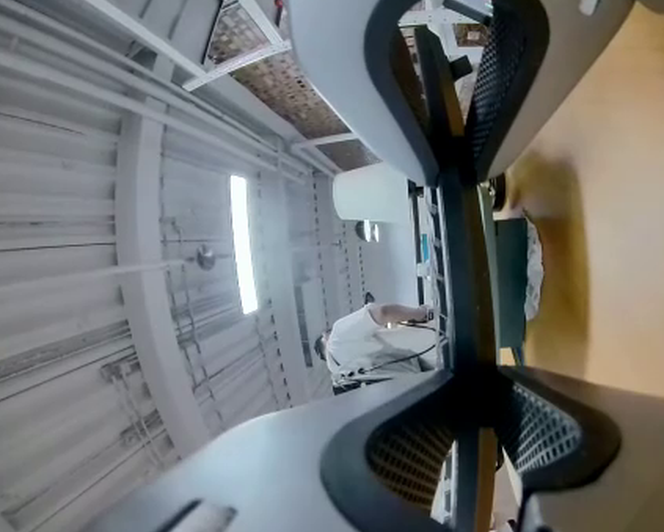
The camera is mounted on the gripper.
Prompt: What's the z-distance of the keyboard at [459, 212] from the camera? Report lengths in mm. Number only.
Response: 87

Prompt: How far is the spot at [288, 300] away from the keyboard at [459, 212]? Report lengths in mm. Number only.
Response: 4480

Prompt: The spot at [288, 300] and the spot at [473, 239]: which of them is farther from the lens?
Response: spot at [288, 300]

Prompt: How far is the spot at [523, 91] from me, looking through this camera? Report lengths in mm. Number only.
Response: 54

